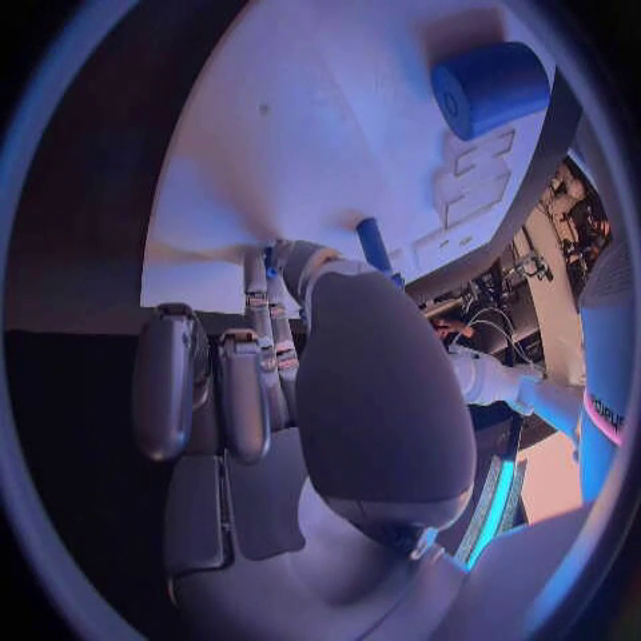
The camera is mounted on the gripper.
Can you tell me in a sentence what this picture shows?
A robotic hand with grey finger and palm pads reaches toward a pale board that has blue cylindrical pieces on it.
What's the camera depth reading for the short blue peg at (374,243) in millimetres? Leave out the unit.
118
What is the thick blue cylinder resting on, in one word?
Board
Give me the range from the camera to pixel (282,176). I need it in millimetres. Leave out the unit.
87
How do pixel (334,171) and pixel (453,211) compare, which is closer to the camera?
pixel (334,171)
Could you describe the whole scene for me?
A wide, circular fisheye view looks along a grey and white robotic hand whose fingertips are at a pale board lit in bluish-purple light. A thick blue cylinder and a thinner blue one are on the board, near some rectangular outlines. To the right there is a cluttered background with cables, white robot parts and a glowing cyan strip, while the left side is mostly dark.
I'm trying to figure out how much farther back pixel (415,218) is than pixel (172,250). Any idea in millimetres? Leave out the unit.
48
